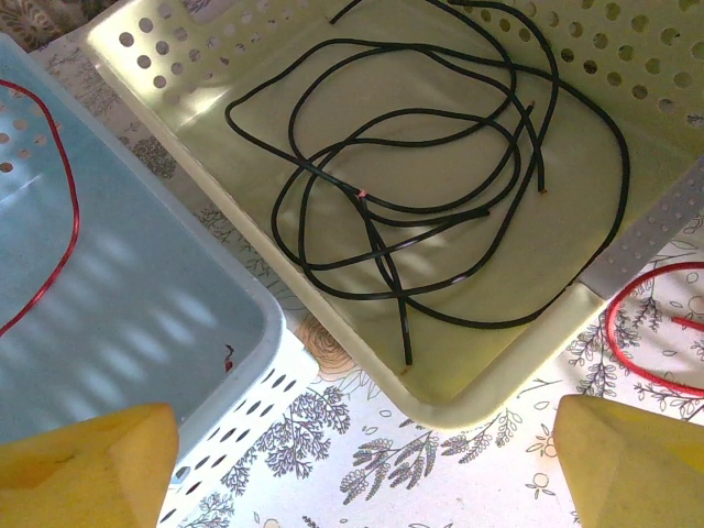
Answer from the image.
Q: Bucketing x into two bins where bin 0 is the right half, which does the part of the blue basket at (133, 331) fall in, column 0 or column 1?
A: column 1
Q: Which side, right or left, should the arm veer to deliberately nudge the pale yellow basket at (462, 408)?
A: right
